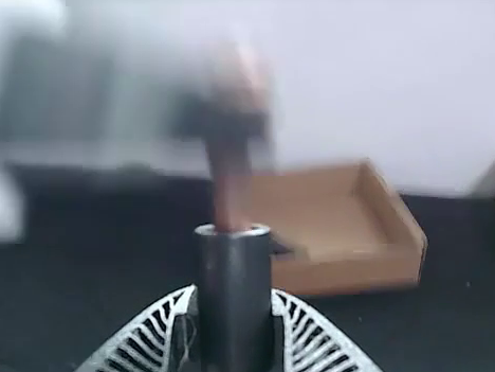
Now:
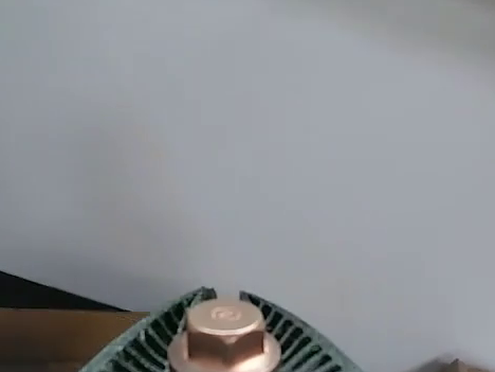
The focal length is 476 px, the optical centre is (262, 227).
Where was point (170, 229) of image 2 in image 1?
[331, 127]
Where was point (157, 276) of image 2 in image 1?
[327, 160]
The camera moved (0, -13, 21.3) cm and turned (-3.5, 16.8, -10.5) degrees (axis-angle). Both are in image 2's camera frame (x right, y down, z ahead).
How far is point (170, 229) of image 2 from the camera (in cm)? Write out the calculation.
In image 1: (331, 127)
Lens distortion: small
Without the rotation = (331, 127) rotated by (3.5, -16.8, 10.5) degrees = (211, 98)
Parallax in y = 98 - 229 = -131 px
Pixels from centre = 98 - 227 = -129 px
Depth = (focal length · move down - pixels from centre · move ahead) / parallax = (476 · (-13) - (-129) · 21.3) / (-131) = (-6188 - (-2747.7)) / (-131) = -3440.3 / (-131) = 26.3 cm
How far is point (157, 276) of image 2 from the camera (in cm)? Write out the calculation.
In image 1: (327, 160)
Lens distortion: small
Without the rotation = (327, 160) rotated by (3.5, -16.8, 10.5) degrees = (201, 130)
Parallax in y = 130 - 276 = -146 px
Pixels from centre = 130 - 227 = -97 px
Depth = (focal length · move down - pixels from centre · move ahead) / parallax = (476 · (-13) - (-97) · 21.3) / (-146) = (-6188 - (-2066.1)) / (-146) = -4121.9 / (-146) = 28.2 cm
